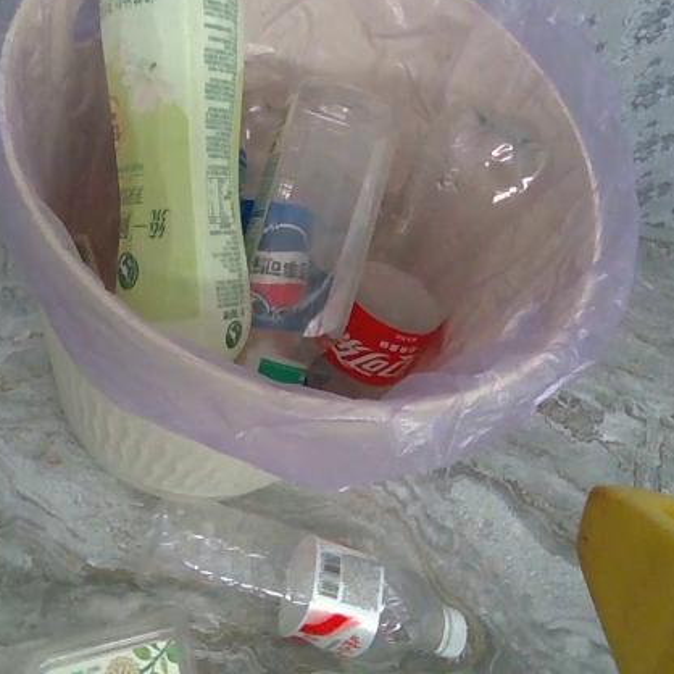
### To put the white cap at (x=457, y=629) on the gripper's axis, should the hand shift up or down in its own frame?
Move the gripper down.

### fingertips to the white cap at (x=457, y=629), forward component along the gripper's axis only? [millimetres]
Something like 217 mm.

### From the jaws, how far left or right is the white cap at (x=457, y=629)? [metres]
Roughly 0.134 m to the right.

